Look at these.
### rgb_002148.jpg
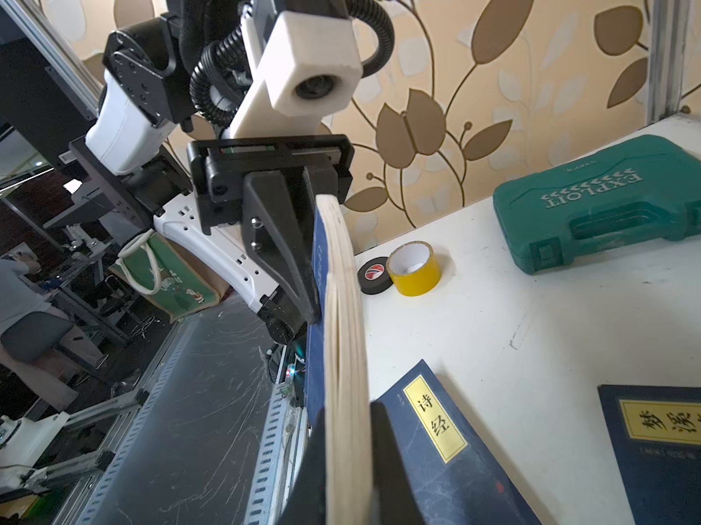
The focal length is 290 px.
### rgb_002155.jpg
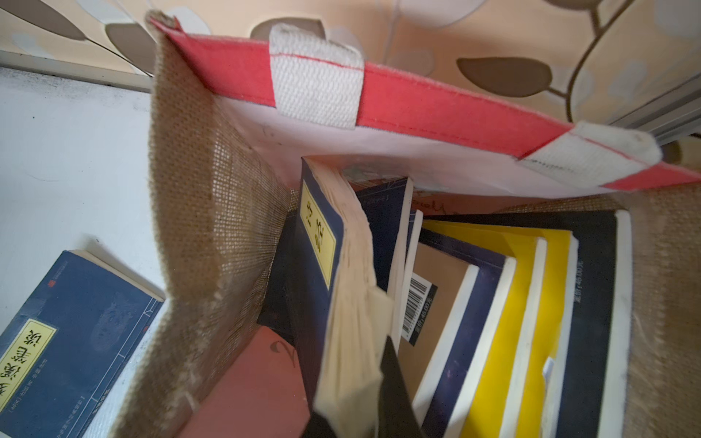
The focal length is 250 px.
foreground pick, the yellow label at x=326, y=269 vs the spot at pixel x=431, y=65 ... the yellow label at x=326, y=269
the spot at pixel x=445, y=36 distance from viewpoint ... 24.0 cm
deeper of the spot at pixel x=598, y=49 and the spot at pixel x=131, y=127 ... the spot at pixel x=131, y=127
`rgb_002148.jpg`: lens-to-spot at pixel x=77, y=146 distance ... 36.1 cm
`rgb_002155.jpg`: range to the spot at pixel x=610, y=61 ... 23.5 cm
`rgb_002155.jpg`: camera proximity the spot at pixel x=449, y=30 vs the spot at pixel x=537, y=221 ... the spot at pixel x=537, y=221
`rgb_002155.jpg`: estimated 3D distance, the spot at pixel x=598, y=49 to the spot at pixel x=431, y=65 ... 14.9 cm
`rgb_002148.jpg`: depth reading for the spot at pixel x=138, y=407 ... 69.9 cm
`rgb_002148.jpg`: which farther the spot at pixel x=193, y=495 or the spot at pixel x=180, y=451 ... the spot at pixel x=180, y=451
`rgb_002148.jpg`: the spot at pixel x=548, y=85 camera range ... 60.8 cm
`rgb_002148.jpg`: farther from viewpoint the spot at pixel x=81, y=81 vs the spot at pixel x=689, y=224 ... the spot at pixel x=81, y=81
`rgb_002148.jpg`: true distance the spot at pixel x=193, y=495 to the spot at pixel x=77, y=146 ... 49.3 cm
